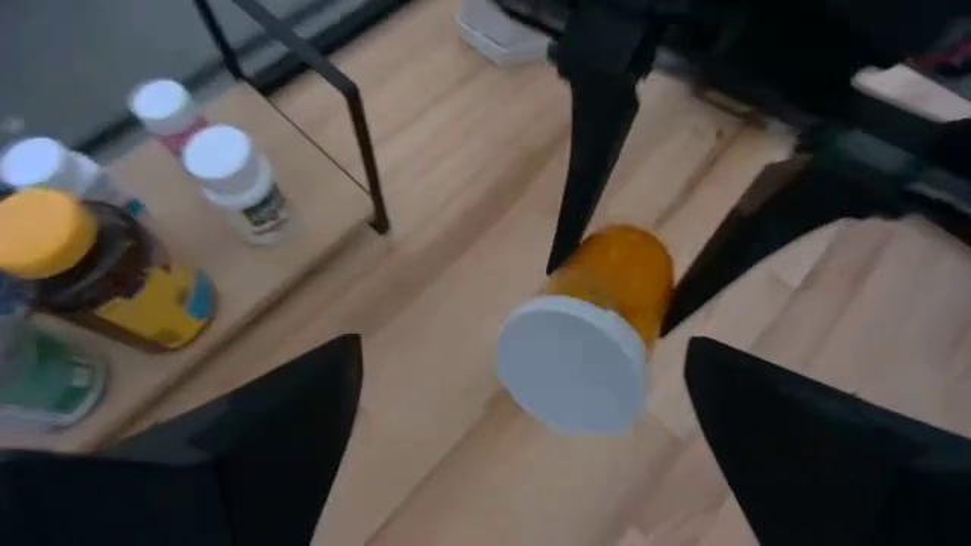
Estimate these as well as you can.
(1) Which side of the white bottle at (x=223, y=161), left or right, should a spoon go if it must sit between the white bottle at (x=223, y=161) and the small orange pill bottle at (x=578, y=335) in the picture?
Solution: right
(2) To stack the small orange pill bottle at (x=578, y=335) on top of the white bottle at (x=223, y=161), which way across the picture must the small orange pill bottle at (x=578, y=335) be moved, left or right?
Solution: left
